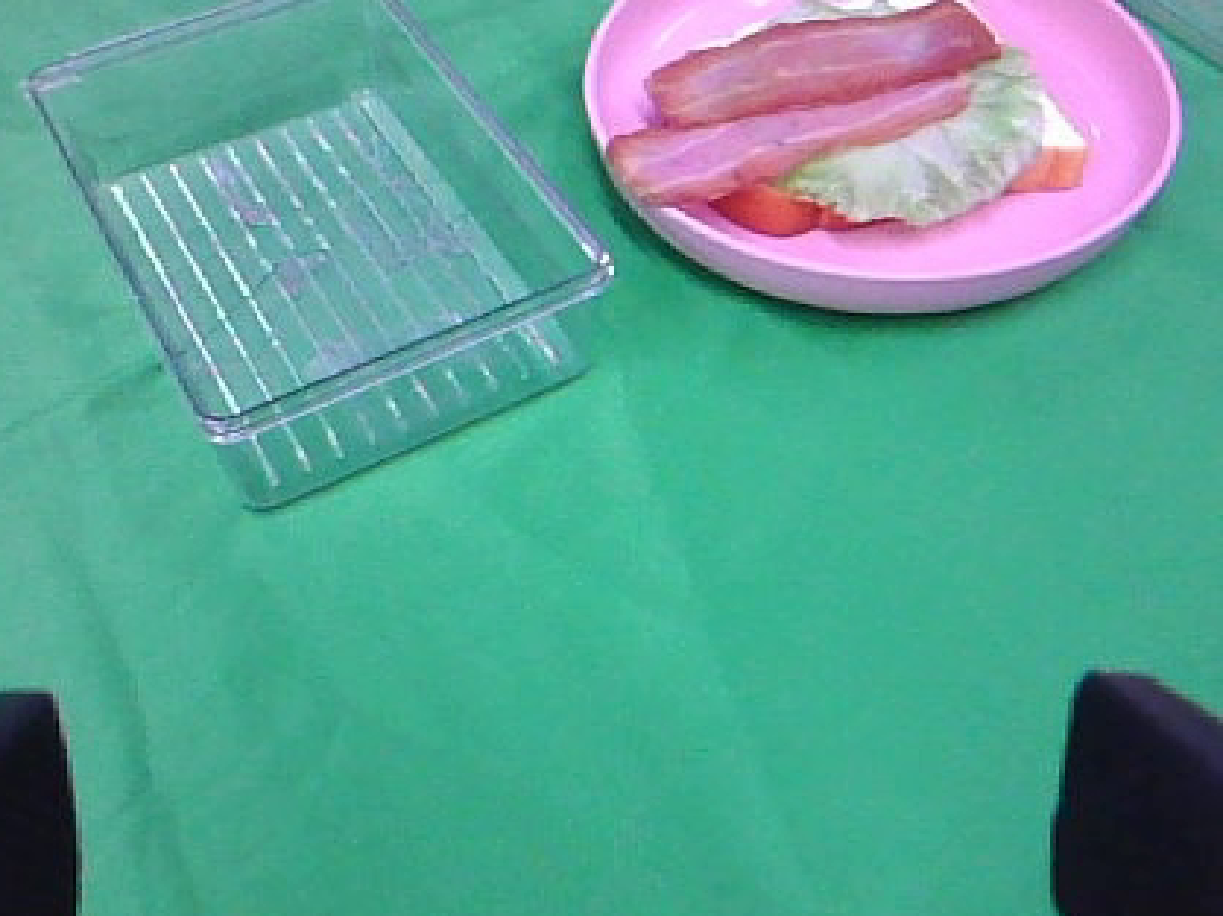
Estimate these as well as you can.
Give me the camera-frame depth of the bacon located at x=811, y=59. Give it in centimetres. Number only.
52.5

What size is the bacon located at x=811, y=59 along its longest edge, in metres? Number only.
0.126

